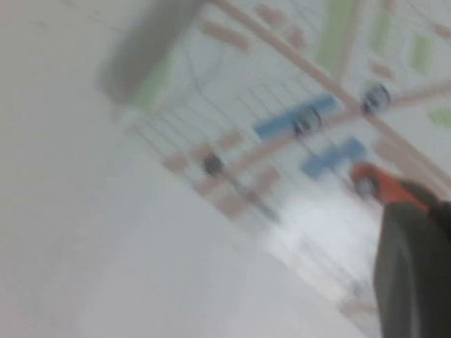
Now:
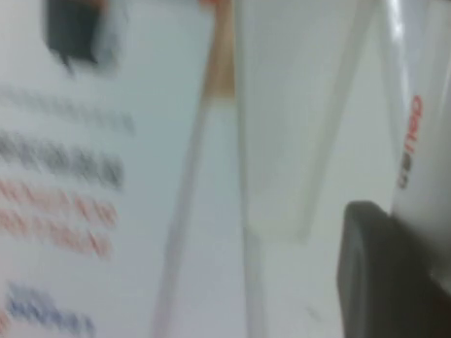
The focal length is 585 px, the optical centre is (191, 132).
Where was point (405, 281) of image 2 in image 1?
on the gripper
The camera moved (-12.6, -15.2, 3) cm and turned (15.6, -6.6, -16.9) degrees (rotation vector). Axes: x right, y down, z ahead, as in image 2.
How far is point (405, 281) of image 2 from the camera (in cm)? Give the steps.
Match in image 1: it moves with the camera, so can't triangulate
Depth ~ 8.0 cm
